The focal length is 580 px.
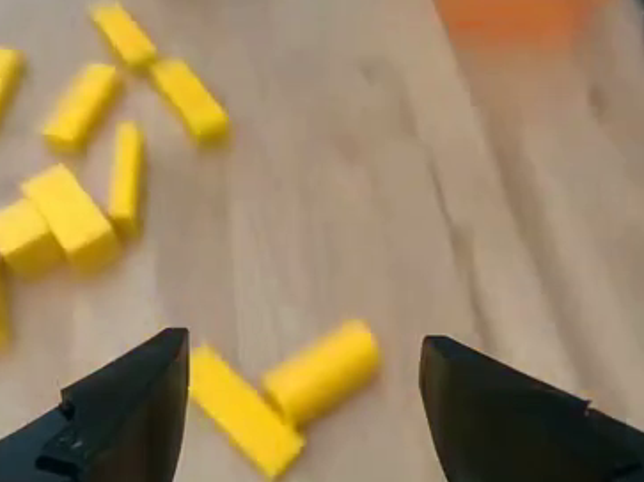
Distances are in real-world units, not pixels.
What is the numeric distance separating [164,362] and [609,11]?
571 millimetres

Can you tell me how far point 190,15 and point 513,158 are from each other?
286 mm

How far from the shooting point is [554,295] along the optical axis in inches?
14.55

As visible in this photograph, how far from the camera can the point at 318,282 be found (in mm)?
355

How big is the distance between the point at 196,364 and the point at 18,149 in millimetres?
214

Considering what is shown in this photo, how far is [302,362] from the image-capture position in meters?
0.299

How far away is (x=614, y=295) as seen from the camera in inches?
14.75

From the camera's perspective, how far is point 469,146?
0.430 m

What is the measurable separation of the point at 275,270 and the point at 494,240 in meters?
0.145

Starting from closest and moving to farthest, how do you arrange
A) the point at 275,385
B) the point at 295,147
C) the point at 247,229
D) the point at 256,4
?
the point at 275,385
the point at 247,229
the point at 295,147
the point at 256,4

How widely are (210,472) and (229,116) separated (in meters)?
0.253

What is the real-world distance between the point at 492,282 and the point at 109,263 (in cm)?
23.8

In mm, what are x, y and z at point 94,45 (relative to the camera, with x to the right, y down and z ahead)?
(-184, -159, 453)

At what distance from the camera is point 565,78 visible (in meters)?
0.481

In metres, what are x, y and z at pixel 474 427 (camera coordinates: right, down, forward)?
(0.023, 0.029, 0.089)

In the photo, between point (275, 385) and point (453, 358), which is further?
point (275, 385)

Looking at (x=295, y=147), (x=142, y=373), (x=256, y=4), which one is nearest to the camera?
(x=142, y=373)

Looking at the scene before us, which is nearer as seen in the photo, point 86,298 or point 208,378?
point 208,378

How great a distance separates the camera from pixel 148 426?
71mm

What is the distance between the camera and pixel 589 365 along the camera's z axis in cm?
34.6

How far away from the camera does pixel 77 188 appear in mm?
336

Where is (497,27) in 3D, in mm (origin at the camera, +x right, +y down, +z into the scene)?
(146, -179, 506)
